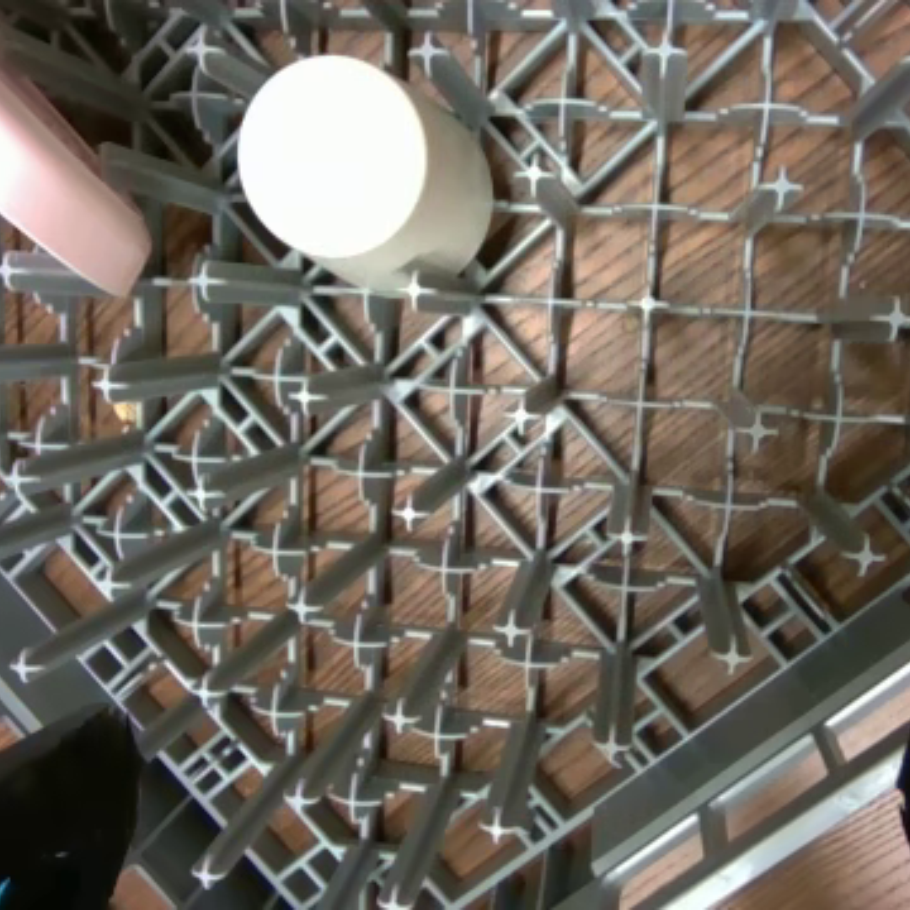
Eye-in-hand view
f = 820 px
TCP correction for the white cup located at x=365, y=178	left 46 millimetres / up 45 millimetres
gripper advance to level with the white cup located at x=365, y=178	178 millimetres
